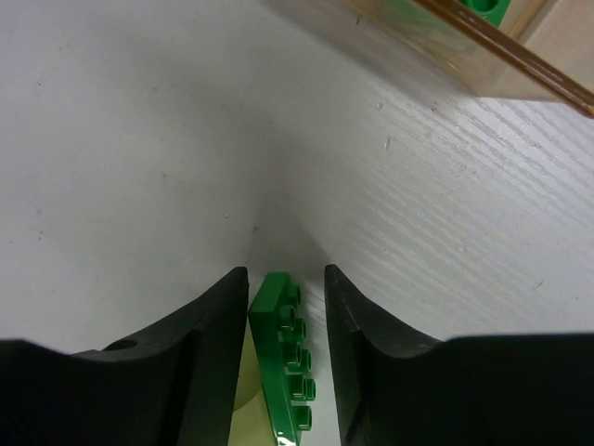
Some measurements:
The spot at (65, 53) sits 0.137m from the camera.
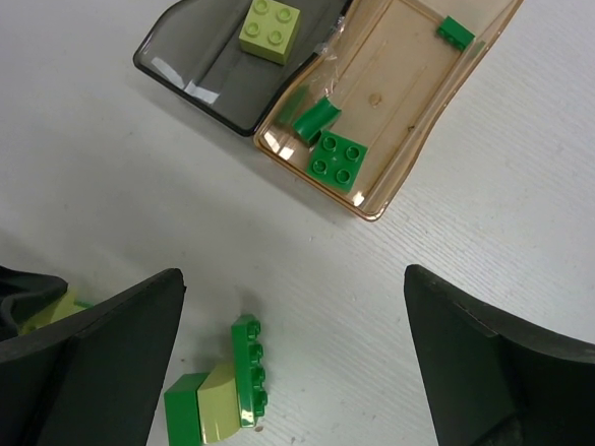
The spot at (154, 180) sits 0.282m from the camera.
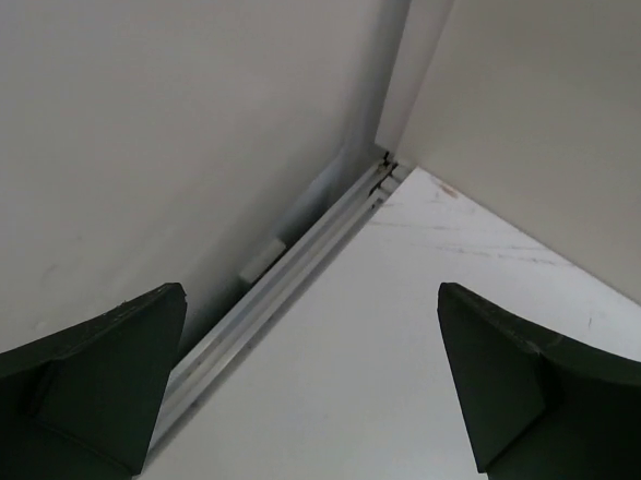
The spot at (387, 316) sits 0.490m from the camera.
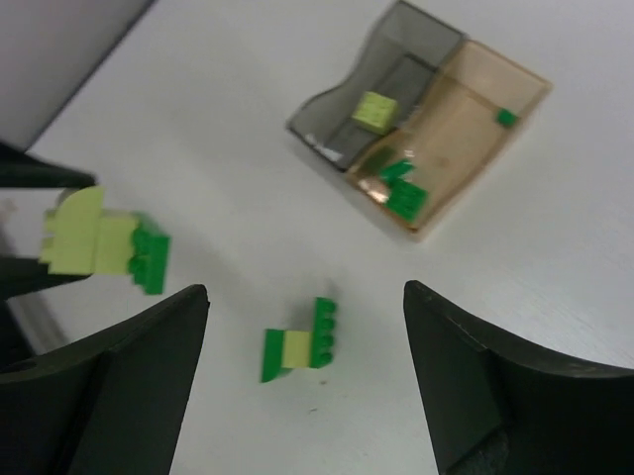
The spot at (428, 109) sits 0.389m from the camera.
